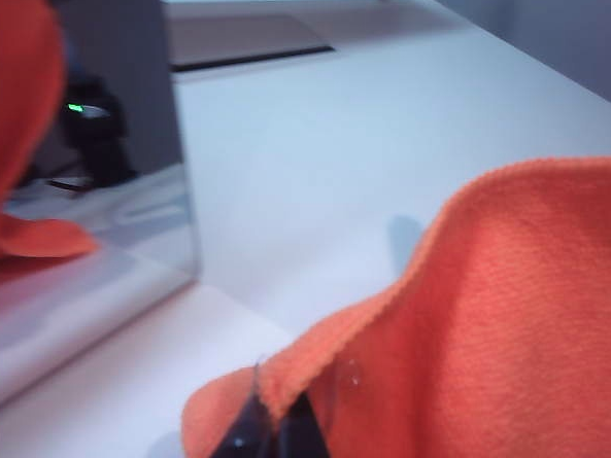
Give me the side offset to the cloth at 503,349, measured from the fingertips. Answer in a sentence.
Centering the tool tip on the cloth at 503,349 calls for a sideways translation of 5.8 centimetres to the right.

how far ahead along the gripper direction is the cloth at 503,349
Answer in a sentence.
The gripper's remaining advance to be level with the cloth at 503,349 is 3.1 centimetres.

